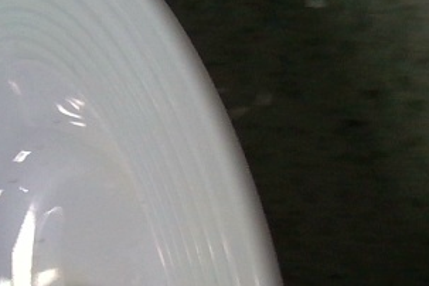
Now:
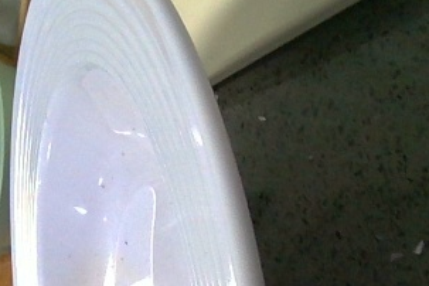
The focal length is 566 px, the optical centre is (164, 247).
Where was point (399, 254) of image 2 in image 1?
[244, 108]
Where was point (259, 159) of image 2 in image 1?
hidden
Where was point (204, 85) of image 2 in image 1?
moved
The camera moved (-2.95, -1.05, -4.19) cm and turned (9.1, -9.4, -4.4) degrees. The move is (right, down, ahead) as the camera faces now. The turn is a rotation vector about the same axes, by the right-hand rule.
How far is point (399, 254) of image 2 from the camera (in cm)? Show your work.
Same point in image 1: (244, 108)
Lens distortion: small
Without the rotation = (244, 108) rotated by (-9.1, 9.4, 4.4) degrees = (346, 207)
Shift in x = 346 - 399 = -53 px
Pixels from centre = 346 - 164 = 182 px
Depth = (focal length × move right - pixels from centre × move ahead) / shift = (566 × (-2.95) - 182 × (-4.19)) / (-53) = (-1669.7 - (-762.58)) / (-53) = -907.12 / (-53) = 17.1 cm
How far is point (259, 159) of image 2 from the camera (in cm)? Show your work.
Same point in image 1: hidden, so can't triangulate
Estimated depth ≈ 21.8 cm
